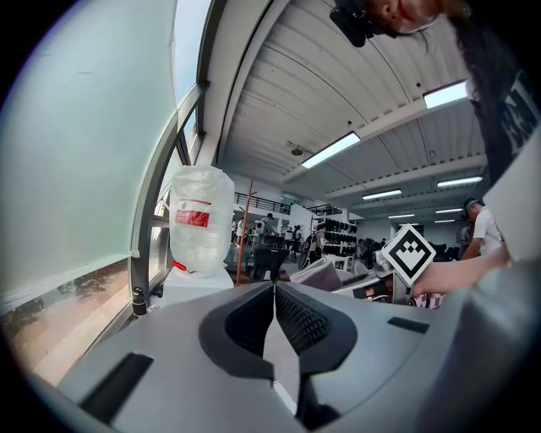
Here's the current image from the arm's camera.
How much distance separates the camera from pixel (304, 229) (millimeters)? roughly 4262mm
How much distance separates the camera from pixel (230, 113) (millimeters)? roughly 1521mm
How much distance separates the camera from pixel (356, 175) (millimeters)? roughly 3017mm
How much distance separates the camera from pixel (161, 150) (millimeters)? roughly 742mm
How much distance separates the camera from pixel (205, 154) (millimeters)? roughly 1791mm
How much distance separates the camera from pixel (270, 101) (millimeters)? roughly 1465mm
